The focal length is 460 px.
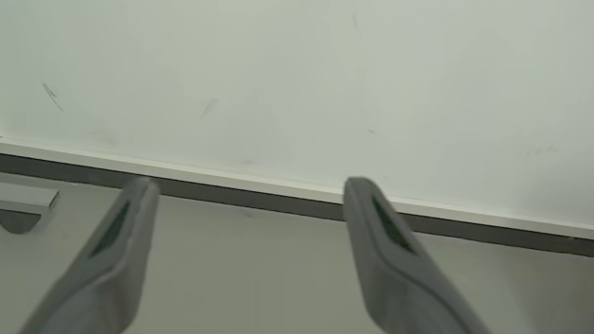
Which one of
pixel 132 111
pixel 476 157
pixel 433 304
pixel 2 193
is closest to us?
pixel 433 304

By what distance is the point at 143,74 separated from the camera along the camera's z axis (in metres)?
0.729

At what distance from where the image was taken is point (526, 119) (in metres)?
0.805

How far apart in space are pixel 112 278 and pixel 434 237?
90.4 centimetres

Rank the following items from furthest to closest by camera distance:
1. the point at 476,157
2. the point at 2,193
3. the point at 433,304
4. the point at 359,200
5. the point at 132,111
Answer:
the point at 476,157
the point at 132,111
the point at 2,193
the point at 359,200
the point at 433,304

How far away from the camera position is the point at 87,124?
2.539 ft

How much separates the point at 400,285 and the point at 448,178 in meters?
0.822

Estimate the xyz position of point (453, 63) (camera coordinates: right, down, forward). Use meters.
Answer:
(0.240, -0.161, 0.744)

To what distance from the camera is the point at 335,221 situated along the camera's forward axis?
90.3 centimetres

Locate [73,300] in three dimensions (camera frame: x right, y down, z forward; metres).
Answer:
(-0.037, 0.022, 0.073)

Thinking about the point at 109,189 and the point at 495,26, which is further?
the point at 109,189

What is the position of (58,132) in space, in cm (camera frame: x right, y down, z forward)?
(-42.9, -6.1, 78.2)

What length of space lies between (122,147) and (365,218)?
77.9 centimetres

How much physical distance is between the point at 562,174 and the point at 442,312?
90.9 centimetres

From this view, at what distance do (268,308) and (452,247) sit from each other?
404 mm

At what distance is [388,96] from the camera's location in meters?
0.771

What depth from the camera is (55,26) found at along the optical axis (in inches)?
26.65

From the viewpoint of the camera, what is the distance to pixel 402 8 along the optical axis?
0.691 meters

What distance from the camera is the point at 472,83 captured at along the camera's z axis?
0.764 meters

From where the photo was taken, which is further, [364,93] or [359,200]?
[364,93]

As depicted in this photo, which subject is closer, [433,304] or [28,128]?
[433,304]

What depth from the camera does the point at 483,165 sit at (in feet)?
2.795

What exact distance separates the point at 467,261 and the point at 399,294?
2.852ft
